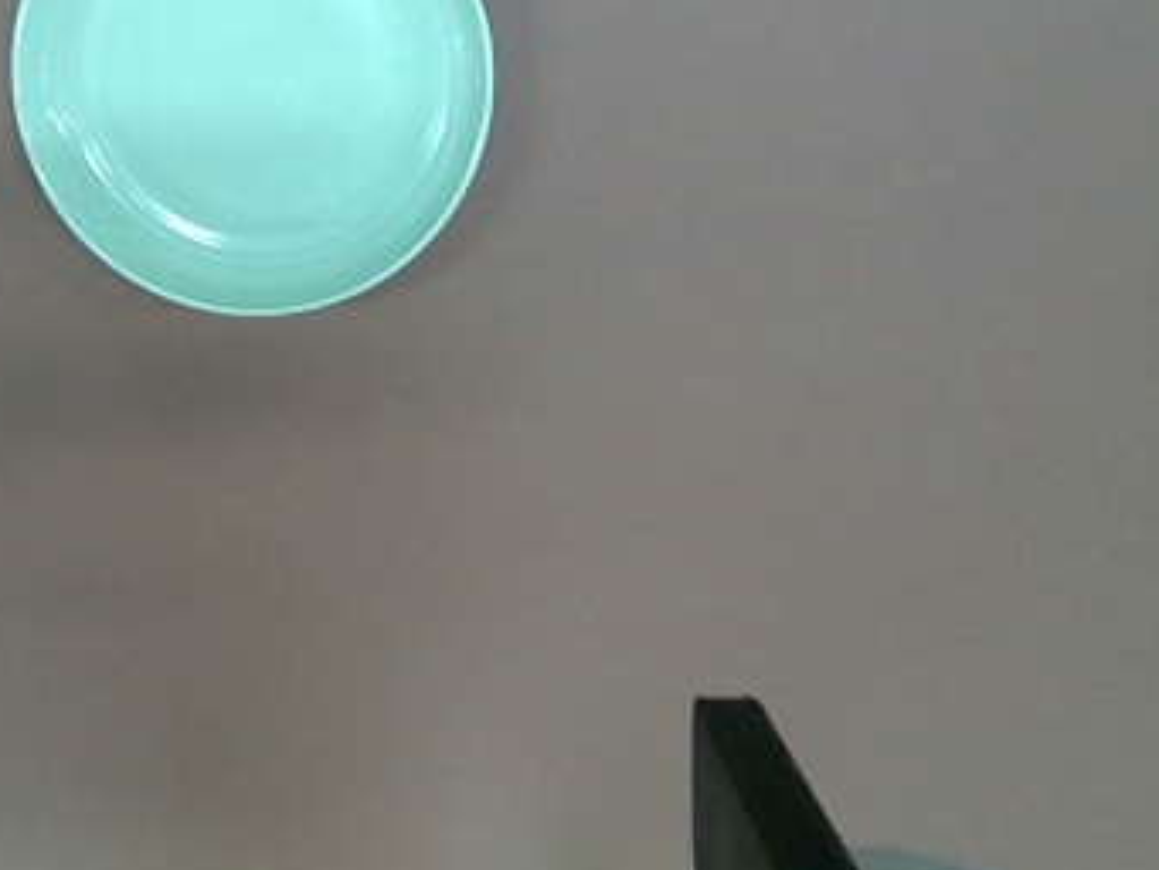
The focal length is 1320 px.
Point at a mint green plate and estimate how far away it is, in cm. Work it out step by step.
Position in the image: (253, 35)
Endpoints: (15, 74), (491, 74)
Span in the image = 491 − 15 = 476 px
Real span ≈ 19.6 cm
Distance from the camera = focal length × real span / span in the image = 1320 × 19.6 / 476 = 54.4 cm
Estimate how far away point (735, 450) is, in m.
0.59
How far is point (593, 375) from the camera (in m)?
0.59
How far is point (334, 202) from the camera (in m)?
0.57
